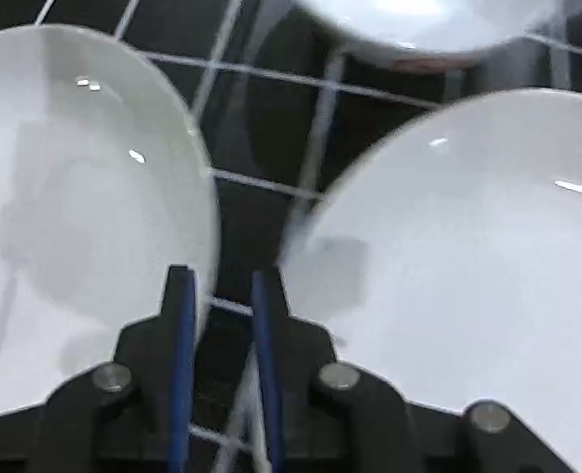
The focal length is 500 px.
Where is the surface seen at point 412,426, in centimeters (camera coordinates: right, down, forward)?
(2.0, 3.0, 7.4)

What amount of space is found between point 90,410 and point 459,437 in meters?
0.059

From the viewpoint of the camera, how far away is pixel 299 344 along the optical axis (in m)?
0.095

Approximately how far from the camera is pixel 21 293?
0.584ft

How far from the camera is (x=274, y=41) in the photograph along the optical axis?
208mm

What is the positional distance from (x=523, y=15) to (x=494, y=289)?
0.097m

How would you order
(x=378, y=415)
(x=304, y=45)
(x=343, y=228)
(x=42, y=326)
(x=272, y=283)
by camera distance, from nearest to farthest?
(x=378, y=415) < (x=272, y=283) < (x=343, y=228) < (x=42, y=326) < (x=304, y=45)

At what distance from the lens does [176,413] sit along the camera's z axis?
0.256 ft

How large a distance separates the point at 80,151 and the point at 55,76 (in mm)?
35

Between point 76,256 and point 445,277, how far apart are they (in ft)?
0.447

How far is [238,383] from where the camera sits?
0.573 feet

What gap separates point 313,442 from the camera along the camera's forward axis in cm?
7.5

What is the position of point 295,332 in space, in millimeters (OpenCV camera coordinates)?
(1, 19, 98)

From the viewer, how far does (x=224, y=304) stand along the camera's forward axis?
182mm

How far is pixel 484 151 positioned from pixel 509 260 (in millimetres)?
42

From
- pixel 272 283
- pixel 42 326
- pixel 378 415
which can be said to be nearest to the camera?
pixel 378 415

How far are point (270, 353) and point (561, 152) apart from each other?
0.442 feet

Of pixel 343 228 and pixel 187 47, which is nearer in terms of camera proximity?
pixel 343 228

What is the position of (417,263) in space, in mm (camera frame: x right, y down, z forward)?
(44, 10, 169)

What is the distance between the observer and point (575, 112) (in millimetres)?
155

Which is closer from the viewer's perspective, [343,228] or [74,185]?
[343,228]

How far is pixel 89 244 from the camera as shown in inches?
7.05
